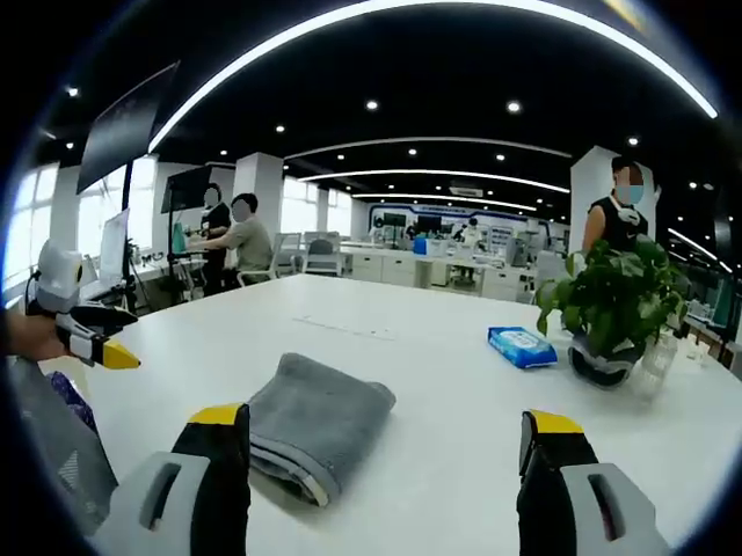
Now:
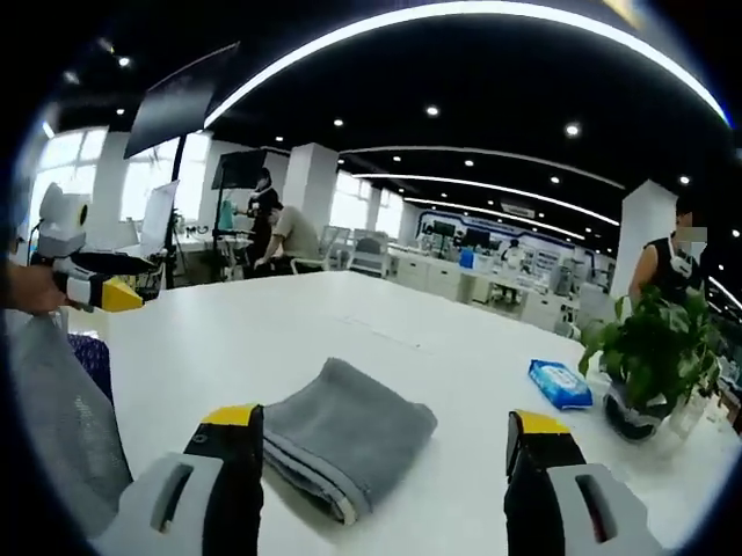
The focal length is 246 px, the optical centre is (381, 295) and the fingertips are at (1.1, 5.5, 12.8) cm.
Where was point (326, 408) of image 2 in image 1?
[286, 399]
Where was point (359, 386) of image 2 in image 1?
[316, 375]
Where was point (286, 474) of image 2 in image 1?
[254, 462]
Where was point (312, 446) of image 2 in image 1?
[276, 434]
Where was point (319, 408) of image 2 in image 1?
[279, 400]
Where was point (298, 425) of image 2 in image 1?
[261, 418]
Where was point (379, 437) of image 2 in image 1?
[339, 419]
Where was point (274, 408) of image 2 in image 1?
[251, 406]
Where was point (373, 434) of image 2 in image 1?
[333, 417]
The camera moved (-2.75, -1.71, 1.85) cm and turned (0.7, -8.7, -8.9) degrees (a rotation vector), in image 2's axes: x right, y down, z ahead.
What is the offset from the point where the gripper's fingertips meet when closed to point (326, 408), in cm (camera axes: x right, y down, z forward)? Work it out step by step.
In image 1: (286, 399)
Lens distortion: large, but it has little effect on this depth
Without the rotation = (286, 399) rotated by (-0.7, 8.7, 8.9) degrees = (312, 385)
Parallax in y = 385 − 408 = -23 px
Pixels from centre = 385 − 295 = 90 px
Depth = (focal length × move down − pixels from centre × move ahead) / parallax = (246 × (-1.71) − 90 × 1.85) / (-23) = (-420.66 − 166.5) / (-23) = -587.16 / (-23) = 25.5 cm
Right of the camera ≈ -6.3 cm
Down from the camera ≈ 12.9 cm
From the fingertips = (right, down, depth) − fingertips = (-6.3, 12.9, 25.5) − (1.1, 5.5, 12.8) = (-7.4, 7.4, 12.7) cm
If I closed now, would that point be between the fingertips? no
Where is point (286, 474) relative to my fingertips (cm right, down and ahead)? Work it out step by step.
In image 1: (254, 462)
Lens distortion: too large to triangulate
Depth by eye ≈ 16.9 cm
Right of the camera ≈ -8.7 cm
Down from the camera ≈ 16.4 cm
From the fingertips = (right, down, depth) − fingertips = (-8.7, 16.4, 16.9) − (1.1, 5.5, 12.8) = (-9.8, 10.9, 4.1) cm
If I closed now, would that point be between the fingertips? no
